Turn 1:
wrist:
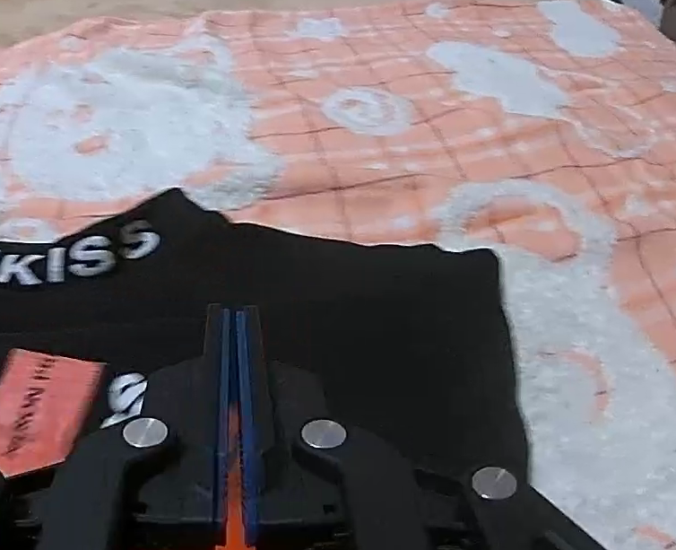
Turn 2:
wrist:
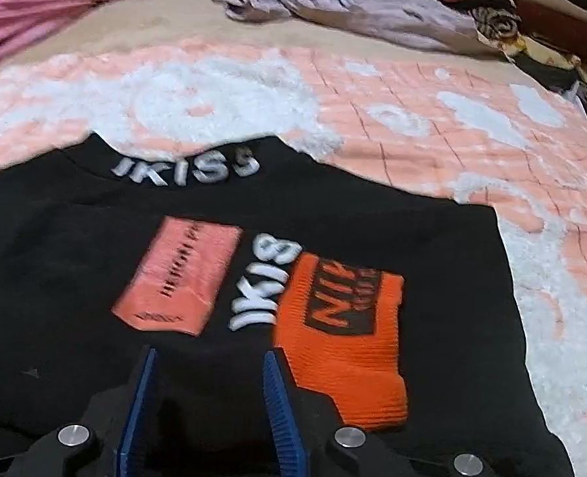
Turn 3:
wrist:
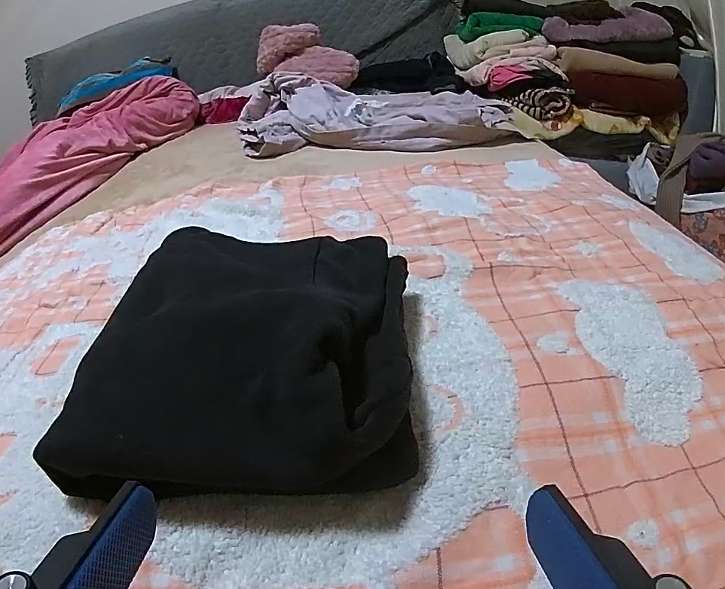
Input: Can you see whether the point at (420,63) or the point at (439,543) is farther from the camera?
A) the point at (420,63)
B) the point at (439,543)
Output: A
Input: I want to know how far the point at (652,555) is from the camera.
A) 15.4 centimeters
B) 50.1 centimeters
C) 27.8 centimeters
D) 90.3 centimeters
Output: A
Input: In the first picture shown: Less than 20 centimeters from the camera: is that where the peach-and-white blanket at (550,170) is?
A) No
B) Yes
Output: A
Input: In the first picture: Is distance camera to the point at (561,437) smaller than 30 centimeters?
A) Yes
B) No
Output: A
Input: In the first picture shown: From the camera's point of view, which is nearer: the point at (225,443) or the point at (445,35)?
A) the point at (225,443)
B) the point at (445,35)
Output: A
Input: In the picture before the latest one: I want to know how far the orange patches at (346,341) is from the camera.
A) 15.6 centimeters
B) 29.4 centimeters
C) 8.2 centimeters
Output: A
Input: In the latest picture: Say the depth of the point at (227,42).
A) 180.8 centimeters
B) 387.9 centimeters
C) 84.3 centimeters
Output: A
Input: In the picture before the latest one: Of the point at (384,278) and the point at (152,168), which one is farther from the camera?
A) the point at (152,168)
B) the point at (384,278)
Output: A
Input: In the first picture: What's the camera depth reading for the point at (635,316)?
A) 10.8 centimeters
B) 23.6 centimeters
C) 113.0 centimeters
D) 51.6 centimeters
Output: B
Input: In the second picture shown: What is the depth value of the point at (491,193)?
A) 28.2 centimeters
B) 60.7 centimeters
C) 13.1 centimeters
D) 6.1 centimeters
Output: A
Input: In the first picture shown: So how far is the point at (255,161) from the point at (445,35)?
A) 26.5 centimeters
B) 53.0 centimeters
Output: A
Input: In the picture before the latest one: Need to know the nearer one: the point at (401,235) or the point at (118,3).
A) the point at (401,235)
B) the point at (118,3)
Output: A
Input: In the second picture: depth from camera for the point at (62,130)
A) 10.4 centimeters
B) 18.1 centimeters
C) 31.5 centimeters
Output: C
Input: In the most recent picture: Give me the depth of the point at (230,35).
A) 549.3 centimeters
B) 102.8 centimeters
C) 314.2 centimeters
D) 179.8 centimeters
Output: D
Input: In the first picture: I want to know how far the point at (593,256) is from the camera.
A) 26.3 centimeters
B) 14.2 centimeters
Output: A
